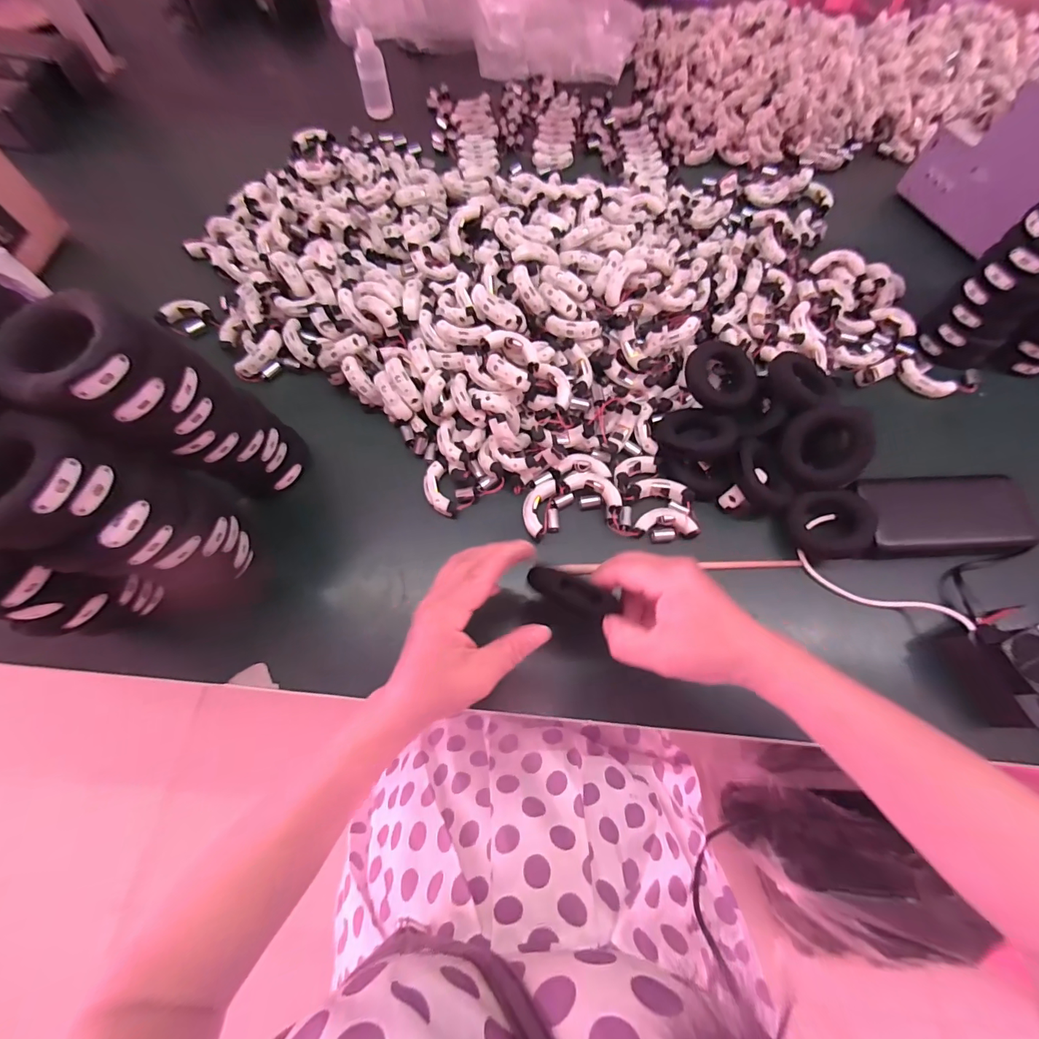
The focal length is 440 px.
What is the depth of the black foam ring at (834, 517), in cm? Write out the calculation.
Endpoints: (784, 524), (878, 524)
Actual size ≈ 8.7 cm
Apparent size = 878 - 784 = 94 px
Depth = focal length · actual size / apparent size = 440 · 8.7 / 94 = 40.7 cm
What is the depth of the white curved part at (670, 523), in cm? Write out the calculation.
Endpoints: (635, 521), (699, 530)
Actual size ≈ 5.9 cm
Apparent size = √((699 - 635)² + (530 - 521)²) = 65 px
Depth = focal length · actual size / apparent size = 440 · 5.9 / 65 = 39.9 cm
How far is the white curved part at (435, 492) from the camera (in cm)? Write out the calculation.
Endpoints: (431, 462), (448, 518)
Actual size ≈ 5.5 cm
Apparent size = √((448 - 431)² + (518 - 462)²) = 59 px
Depth = focal length · actual size / apparent size = 440 · 5.5 / 59 = 41.0 cm
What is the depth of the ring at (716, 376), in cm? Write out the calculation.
Endpoints: (685, 378), (758, 378)
Actual size ≈ 7.1 cm
Apparent size = 758 - 685 = 73 px
Depth = focal length · actual size / apparent size = 440 · 7.1 / 73 = 42.8 cm
